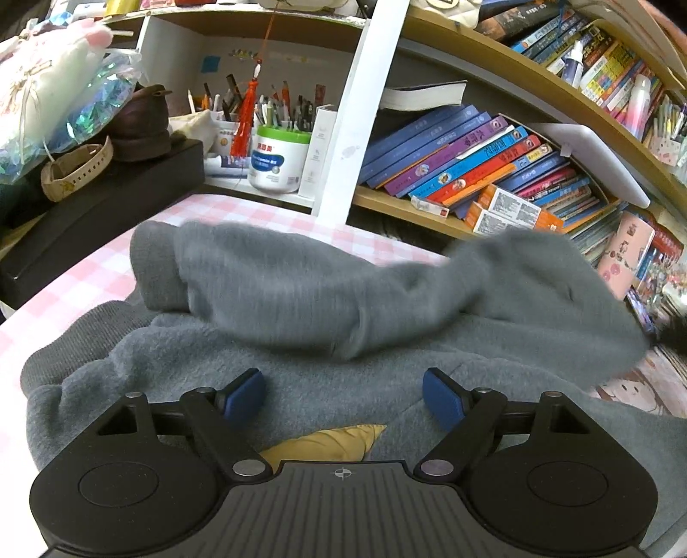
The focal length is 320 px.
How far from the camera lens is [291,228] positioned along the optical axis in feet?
1.169

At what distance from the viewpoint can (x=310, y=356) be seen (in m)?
0.150

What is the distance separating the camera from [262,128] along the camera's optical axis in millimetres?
416

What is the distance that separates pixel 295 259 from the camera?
14.9 cm

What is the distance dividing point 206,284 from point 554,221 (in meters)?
0.496

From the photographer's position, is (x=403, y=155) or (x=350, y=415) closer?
(x=350, y=415)

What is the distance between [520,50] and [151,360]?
1.920ft

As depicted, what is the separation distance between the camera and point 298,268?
148 mm

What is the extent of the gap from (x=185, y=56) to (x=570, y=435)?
2.528ft

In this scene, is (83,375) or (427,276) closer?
(83,375)

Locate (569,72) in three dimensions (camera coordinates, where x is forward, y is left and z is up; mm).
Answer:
(312, -350, 349)

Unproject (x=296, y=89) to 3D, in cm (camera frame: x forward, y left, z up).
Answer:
(55.6, 10.0, 42.4)

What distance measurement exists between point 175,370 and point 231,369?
2.5cm

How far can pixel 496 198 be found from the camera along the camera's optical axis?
0.408 metres

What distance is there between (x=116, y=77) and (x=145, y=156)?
0.349 feet

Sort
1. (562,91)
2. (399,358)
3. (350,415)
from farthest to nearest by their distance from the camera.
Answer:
(562,91) > (399,358) > (350,415)

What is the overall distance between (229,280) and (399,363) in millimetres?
93

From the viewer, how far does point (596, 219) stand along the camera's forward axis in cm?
44.5

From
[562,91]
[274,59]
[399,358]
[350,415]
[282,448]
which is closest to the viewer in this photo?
[282,448]

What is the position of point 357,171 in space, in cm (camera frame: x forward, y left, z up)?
(37.9, -1.6, 15.5)

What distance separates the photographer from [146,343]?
114 mm

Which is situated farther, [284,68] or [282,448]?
[284,68]

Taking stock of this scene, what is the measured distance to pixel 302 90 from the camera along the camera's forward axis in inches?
21.93
